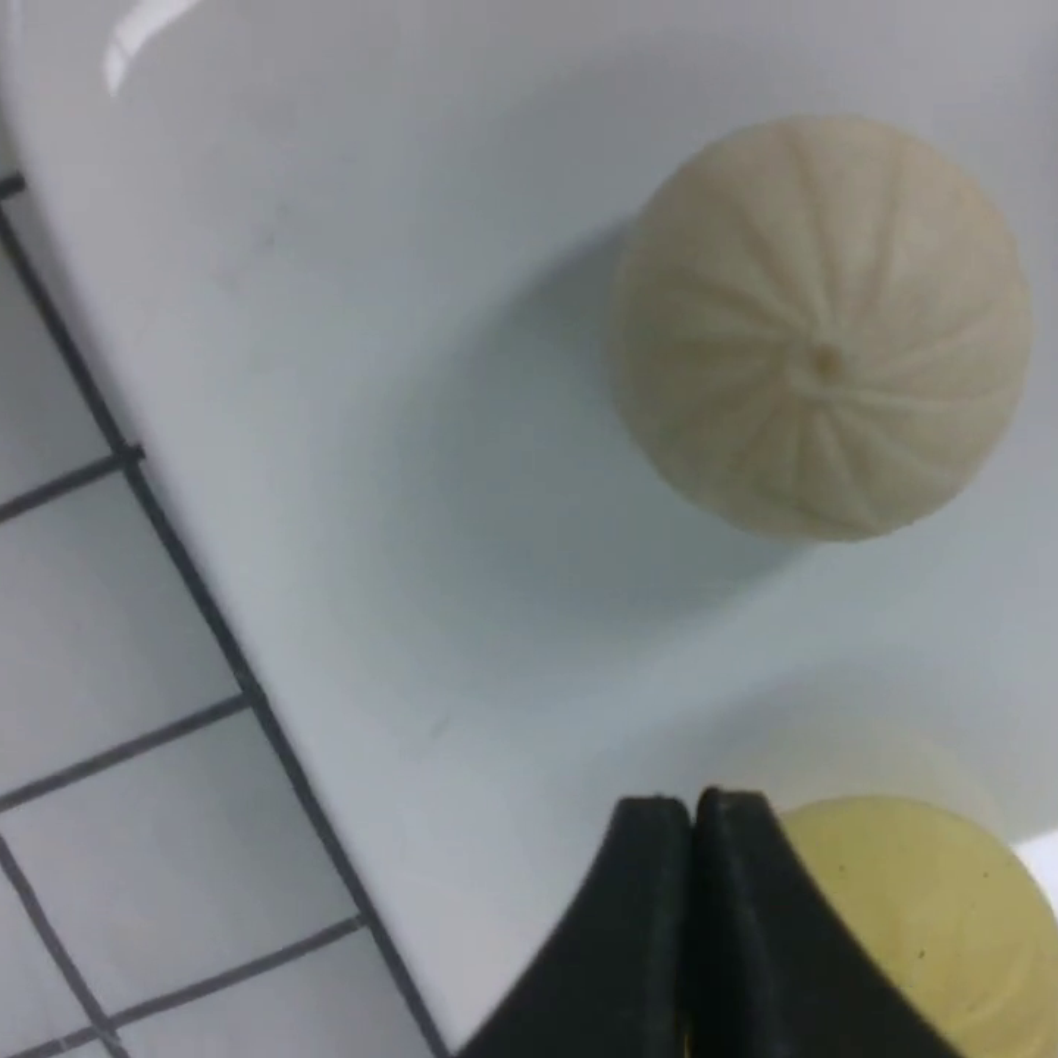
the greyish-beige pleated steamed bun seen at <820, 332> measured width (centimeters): 5.0
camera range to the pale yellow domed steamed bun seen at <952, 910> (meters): 0.173
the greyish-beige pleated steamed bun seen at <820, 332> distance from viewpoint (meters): 0.141
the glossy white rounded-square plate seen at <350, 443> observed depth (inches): 7.2
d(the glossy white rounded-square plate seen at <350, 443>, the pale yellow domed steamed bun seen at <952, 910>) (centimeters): 10.2
